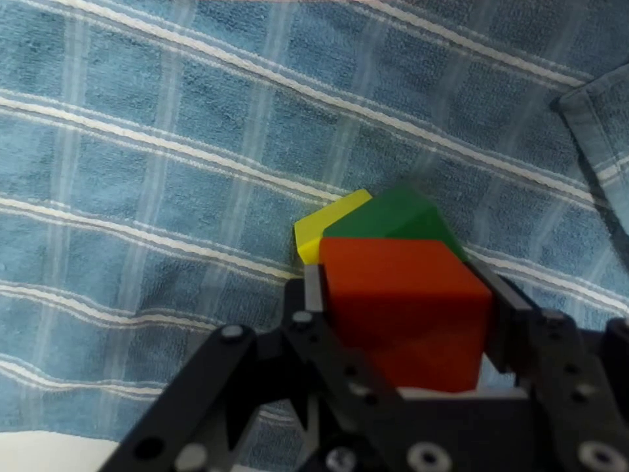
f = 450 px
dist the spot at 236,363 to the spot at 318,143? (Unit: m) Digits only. 0.179
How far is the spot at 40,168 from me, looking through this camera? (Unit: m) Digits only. 0.252
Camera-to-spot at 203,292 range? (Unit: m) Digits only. 0.286
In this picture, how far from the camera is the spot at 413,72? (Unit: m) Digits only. 0.252
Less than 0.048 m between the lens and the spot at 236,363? No.
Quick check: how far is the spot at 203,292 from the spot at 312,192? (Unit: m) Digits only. 0.095
